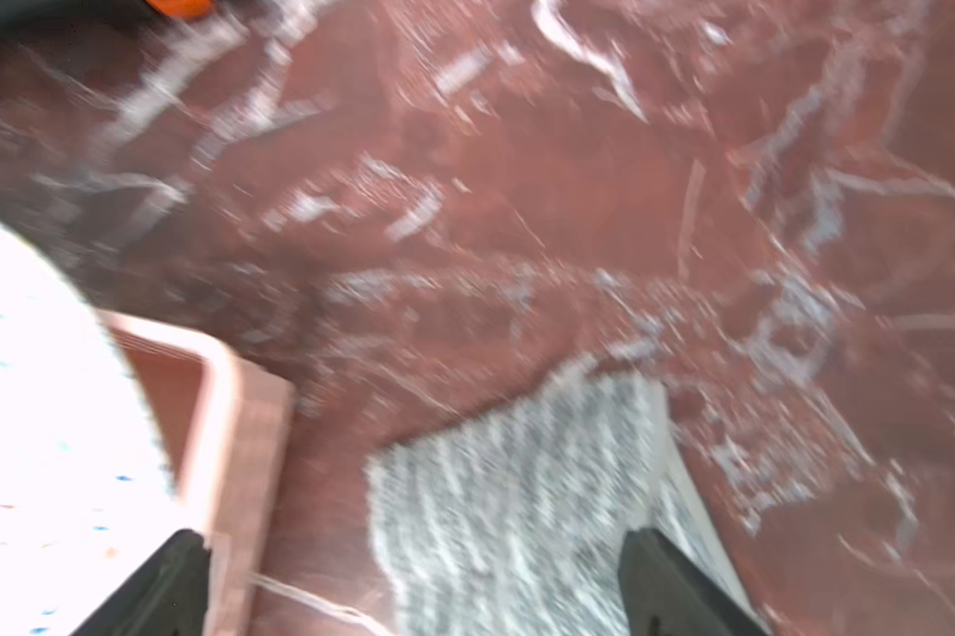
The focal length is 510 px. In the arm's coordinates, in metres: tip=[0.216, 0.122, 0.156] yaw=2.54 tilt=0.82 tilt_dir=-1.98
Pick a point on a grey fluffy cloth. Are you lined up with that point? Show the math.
Grey fluffy cloth: at (507, 506)
Where the gripper would land if lowered vertically: (475, 502)
Gap right in the picture ≈ 0.013 m
Gap up in the picture ≈ -0.001 m
Picture right, in the arm's axes = (cos(yaw), sin(yaw)) = (cos(2.54), sin(2.54)) = (-0.824, 0.566)
Picture up, in the arm's axes = (-sin(yaw), cos(yaw)) = (-0.566, -0.824)
Move = gap right × picture right + gap up × picture up = 0.013 × (-0.824, 0.566) + (-0.001) × (-0.566, -0.824) = (-0.010, 0.008) m
New position = tip + move = (0.216, 0.122) + (-0.010, 0.008) = (0.206, 0.130) m
Distance to move = √((-0.010)² + 0.008²) = 0.013 m
Lined up (within 0.02 m)? 0.013 < 0.02, so yes
